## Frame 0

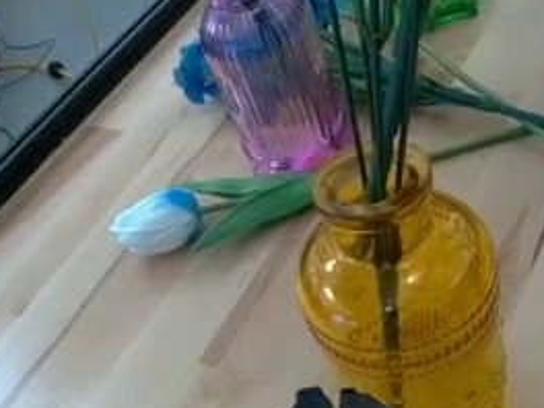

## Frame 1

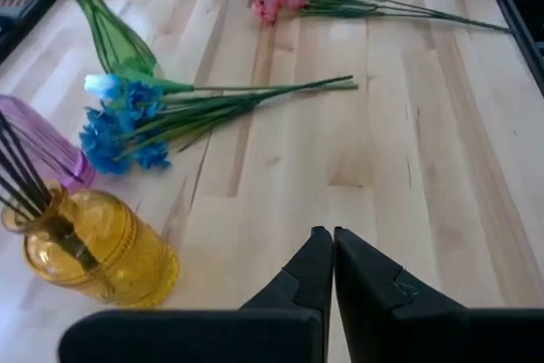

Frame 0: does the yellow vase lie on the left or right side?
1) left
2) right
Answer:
2
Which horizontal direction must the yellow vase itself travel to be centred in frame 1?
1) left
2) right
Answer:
2
